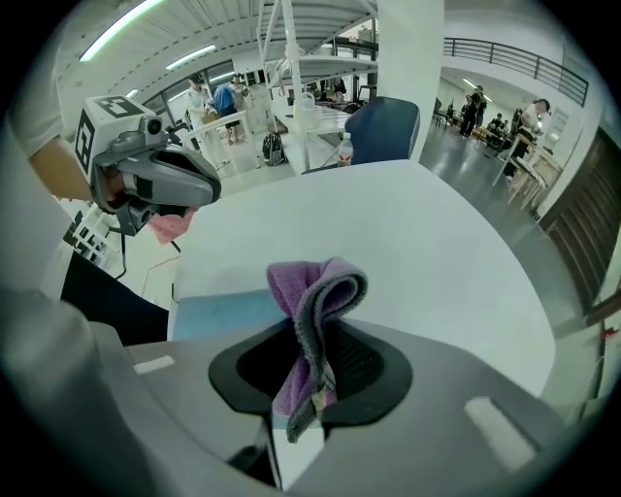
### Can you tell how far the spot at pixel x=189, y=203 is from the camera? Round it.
The camera is 11 centimeters from the spot at pixel x=189, y=203.

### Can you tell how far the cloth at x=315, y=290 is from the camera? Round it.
The camera is 9 centimeters from the cloth at x=315, y=290.

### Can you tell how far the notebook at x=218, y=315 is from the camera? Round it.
The camera is 15 centimeters from the notebook at x=218, y=315.

